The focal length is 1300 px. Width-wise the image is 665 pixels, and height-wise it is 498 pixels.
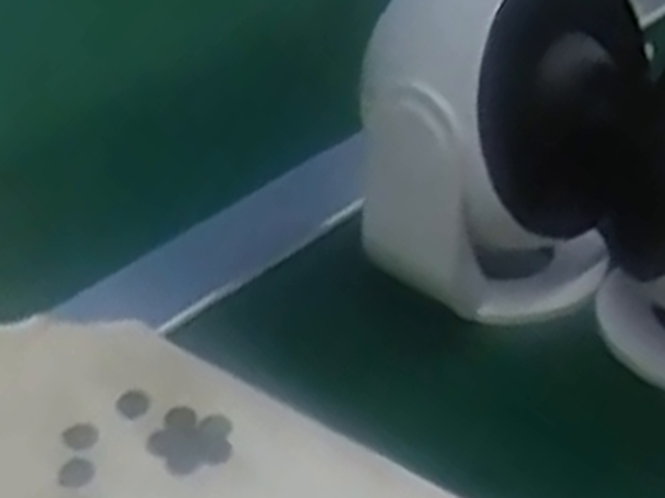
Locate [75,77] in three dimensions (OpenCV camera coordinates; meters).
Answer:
(-0.362, -0.244, 1.897)

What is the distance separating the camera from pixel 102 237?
1.98 m

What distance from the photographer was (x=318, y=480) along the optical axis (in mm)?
397

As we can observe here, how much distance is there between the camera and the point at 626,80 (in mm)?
446

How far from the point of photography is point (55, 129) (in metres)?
1.90

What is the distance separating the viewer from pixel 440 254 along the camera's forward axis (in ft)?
1.48

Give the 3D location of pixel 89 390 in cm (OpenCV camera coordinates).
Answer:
(-7.8, 4.6, 42.5)

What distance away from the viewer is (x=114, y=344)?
1.444 feet

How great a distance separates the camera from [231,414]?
0.42 meters

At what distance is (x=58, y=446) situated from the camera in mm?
406

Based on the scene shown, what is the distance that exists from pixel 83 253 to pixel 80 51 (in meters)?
0.30

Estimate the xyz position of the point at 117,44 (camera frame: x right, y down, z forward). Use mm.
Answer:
(-307, -295, 1927)

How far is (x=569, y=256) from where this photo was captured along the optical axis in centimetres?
47.0

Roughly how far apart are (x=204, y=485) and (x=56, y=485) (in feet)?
0.14

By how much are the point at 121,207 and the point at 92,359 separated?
1.58 meters
